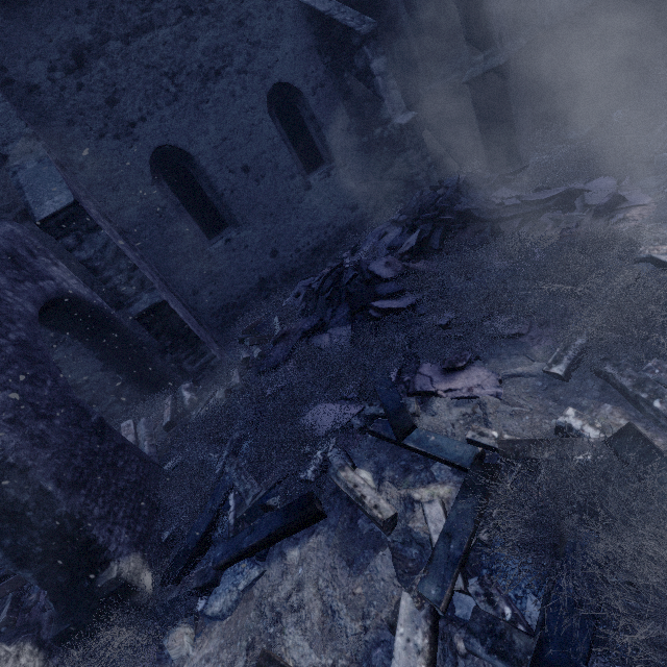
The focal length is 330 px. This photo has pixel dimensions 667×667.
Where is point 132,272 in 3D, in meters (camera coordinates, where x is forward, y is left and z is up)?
(5.84, 3.52, 1.07)

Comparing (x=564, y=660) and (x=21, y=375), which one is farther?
(x=21, y=375)

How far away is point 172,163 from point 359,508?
7483mm

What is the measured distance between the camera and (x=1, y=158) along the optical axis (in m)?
5.58

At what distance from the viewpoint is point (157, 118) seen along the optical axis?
6578mm

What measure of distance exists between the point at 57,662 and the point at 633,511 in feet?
17.1

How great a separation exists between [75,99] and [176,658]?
8397 millimetres

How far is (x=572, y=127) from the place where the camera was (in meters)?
7.05

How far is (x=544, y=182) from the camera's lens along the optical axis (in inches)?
231

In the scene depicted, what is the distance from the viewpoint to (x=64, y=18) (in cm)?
566

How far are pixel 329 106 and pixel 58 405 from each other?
7996 mm

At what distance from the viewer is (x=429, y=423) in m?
3.62

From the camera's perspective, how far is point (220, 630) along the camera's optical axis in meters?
3.05

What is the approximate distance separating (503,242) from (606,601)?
4564 mm

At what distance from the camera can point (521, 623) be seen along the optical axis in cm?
206

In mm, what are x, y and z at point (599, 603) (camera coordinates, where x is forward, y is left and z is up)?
(1931, -1542, -1566)

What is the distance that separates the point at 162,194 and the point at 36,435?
534 centimetres

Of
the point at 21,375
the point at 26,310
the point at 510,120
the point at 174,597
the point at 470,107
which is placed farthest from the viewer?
the point at 470,107

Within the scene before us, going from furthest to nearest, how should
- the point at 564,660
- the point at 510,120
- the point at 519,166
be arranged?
1. the point at 519,166
2. the point at 510,120
3. the point at 564,660

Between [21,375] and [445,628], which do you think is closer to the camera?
[445,628]

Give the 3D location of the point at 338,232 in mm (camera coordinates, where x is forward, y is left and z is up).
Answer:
(8875, -125, 2676)

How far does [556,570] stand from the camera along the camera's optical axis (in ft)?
7.03

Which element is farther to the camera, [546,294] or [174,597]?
[546,294]
